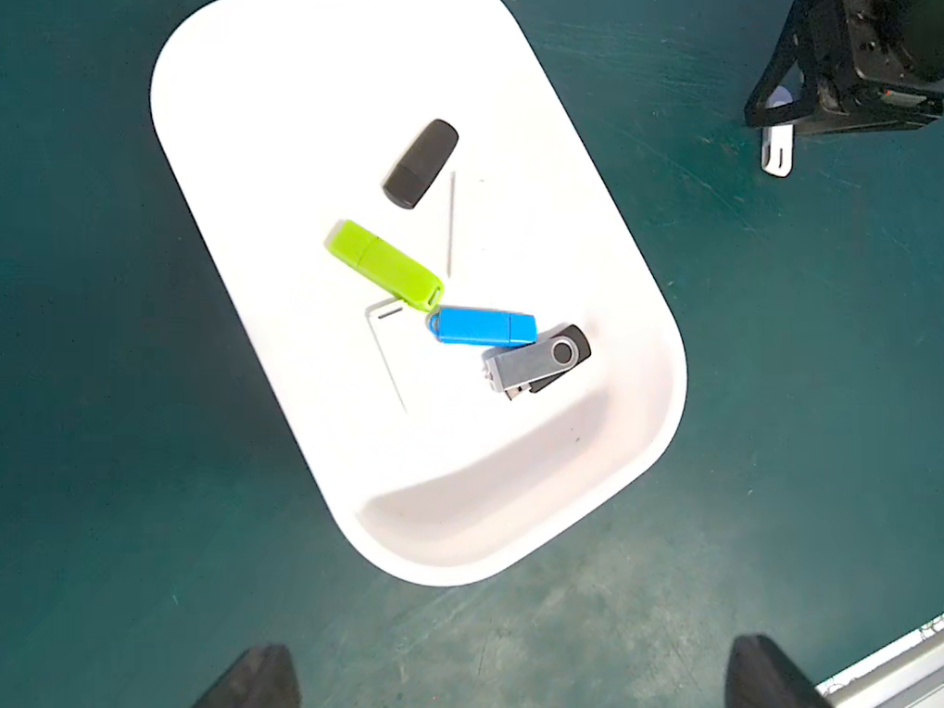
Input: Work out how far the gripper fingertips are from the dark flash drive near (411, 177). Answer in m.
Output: About 0.242 metres.
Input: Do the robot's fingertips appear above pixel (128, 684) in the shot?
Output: Yes.
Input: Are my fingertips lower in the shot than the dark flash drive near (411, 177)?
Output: Yes.
